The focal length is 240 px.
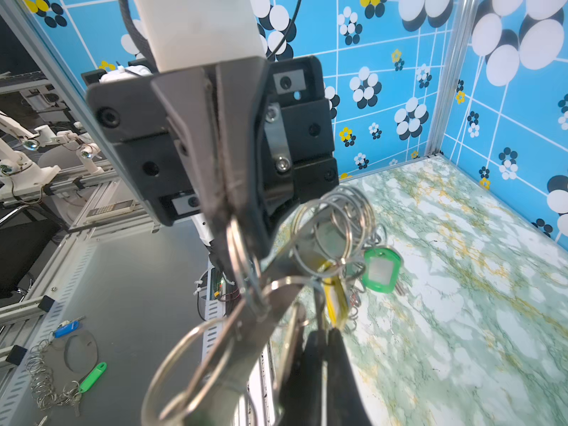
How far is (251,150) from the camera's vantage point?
0.084m

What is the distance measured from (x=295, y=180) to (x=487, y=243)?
650mm

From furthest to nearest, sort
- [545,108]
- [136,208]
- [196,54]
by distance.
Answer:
1. [136,208]
2. [545,108]
3. [196,54]

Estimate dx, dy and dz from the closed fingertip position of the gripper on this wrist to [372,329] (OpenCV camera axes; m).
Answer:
(0.167, 0.173, 0.370)

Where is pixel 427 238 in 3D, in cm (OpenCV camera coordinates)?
(37.8, 6.3, 57.7)

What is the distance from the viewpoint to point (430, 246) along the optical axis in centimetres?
56.1

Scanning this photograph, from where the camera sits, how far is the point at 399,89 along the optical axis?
71.5cm

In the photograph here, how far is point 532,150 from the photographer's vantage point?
1.699 feet

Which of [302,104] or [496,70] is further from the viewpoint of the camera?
[496,70]

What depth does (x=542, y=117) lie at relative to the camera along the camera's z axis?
480 mm

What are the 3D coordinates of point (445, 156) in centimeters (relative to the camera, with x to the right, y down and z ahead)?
(60.5, -19.8, 80.6)

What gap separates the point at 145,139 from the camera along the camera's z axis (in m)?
0.115

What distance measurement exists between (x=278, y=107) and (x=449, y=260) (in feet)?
1.929

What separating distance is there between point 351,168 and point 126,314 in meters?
0.759

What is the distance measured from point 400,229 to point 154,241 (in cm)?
71.5

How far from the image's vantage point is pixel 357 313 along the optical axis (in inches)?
19.37

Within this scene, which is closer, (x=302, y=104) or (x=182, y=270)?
(x=302, y=104)

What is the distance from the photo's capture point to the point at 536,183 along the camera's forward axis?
0.526 meters

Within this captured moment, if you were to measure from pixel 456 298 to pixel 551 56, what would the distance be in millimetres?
552

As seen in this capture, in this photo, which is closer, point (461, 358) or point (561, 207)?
point (461, 358)

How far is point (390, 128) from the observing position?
2.594 feet

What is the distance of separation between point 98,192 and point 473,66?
137.0 centimetres

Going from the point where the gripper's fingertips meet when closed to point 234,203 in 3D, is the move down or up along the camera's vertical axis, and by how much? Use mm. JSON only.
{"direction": "up", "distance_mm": 51}

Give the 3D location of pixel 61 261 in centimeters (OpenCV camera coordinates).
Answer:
(-62.1, 12.7, 79.5)

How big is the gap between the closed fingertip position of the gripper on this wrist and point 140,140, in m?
0.111

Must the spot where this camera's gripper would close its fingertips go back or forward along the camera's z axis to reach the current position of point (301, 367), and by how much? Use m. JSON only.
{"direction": "back", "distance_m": 0.022}

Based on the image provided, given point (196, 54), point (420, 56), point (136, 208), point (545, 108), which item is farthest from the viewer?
point (136, 208)
